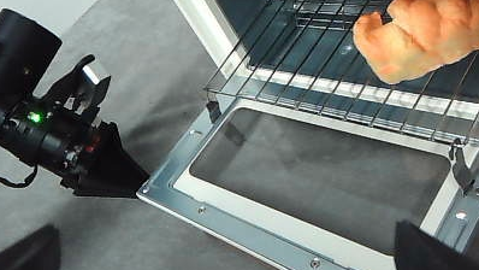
The approach-axis offset between the TCP and the orange-tan bread is 0.252 m.
The oven is positioned to the gripper's right.
In this image, the orange-tan bread sits on the gripper's right.
The gripper's remaining advance to be level with the oven is 0.351 m.
